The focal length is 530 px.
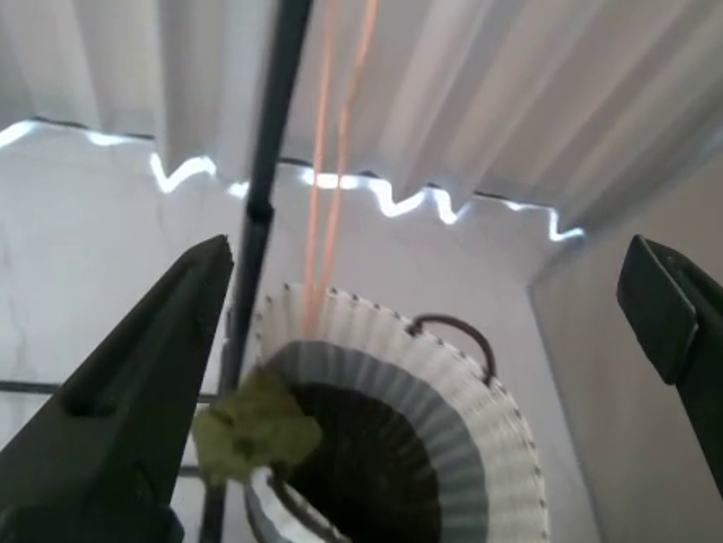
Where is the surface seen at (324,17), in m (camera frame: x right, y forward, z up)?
(-0.075, 1.050, 0.512)

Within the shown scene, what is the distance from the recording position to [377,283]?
54.51 inches

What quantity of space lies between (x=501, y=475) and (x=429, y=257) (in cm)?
76.8

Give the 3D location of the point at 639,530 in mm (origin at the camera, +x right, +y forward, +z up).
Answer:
(600, 1091, -560)

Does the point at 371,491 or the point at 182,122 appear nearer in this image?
the point at 371,491

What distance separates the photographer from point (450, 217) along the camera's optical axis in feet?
5.169

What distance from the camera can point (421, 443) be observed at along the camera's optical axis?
0.989m

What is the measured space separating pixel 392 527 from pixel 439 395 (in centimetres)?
29.9

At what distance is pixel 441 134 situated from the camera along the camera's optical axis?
1.341 metres

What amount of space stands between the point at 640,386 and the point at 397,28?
3.125 ft

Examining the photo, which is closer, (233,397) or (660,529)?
(233,397)

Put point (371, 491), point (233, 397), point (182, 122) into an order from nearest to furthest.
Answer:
1. point (233, 397)
2. point (371, 491)
3. point (182, 122)

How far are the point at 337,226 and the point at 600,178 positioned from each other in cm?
80.5

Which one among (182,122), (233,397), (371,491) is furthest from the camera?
(182,122)

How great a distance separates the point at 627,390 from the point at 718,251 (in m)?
0.370

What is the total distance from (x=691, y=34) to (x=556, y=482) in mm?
1093

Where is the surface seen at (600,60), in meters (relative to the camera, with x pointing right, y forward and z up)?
(0.557, 1.183, 0.492)

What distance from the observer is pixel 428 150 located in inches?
54.78

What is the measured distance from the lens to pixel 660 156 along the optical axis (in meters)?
1.415

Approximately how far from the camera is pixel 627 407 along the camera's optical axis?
3.821ft

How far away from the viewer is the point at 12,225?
1185 mm

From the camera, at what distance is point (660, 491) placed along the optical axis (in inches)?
41.75

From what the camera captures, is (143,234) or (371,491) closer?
(371,491)
